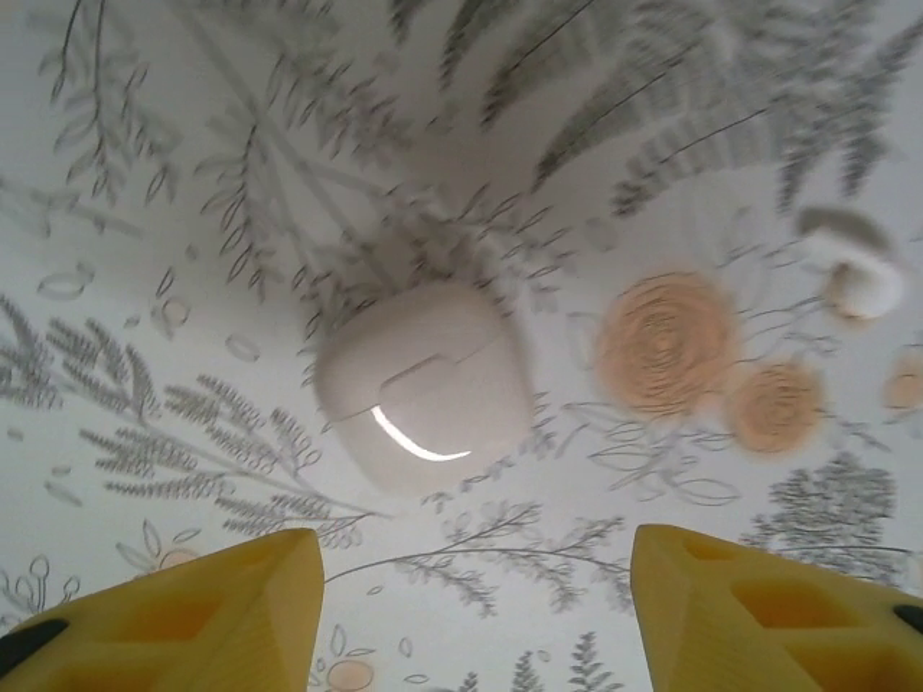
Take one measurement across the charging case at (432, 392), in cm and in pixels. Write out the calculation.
True size ≈ 4.5 cm
Endpoints: (377, 302), (480, 469)
Size in pixels = √((480 - 377)² + (469 - 302)²) = 196 px
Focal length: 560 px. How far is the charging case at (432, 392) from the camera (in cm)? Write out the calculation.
Distance = focal length × true size / size in pixels = 560 × 4.5 / 196 = 12.9 cm
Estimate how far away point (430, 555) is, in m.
0.155
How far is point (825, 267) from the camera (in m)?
0.151
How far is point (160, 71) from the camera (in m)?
0.114
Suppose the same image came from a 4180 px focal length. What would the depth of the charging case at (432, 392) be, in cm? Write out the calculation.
Distance = focal length × true size / size in pixels = 4180 × 4.5 / 196 = 96.0 cm
